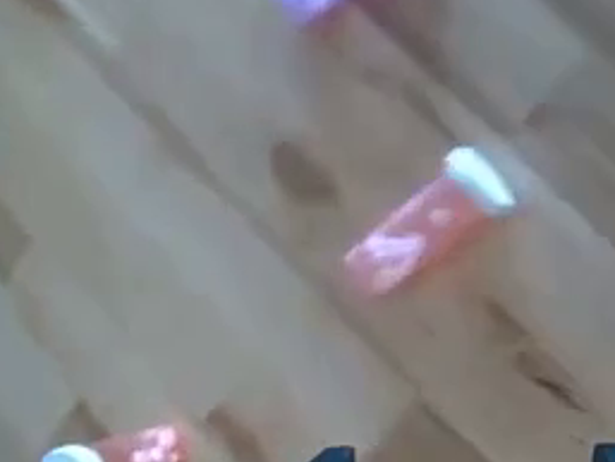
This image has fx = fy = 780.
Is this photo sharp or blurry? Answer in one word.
Blurry

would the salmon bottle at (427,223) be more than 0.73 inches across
yes

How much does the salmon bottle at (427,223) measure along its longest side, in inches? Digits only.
2.8

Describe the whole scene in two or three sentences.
Two translucent pinkish-orange bottles with white caps lie on a light wooden surface, one right of centre and the other partly cut off at the bottom left. Part of a purple object shows at the top edge. Two dark tips, probably the gripper's, poke in at the bottom edge.

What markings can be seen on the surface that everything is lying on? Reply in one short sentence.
It has wood grain with dark brown knots and lines between the planks.

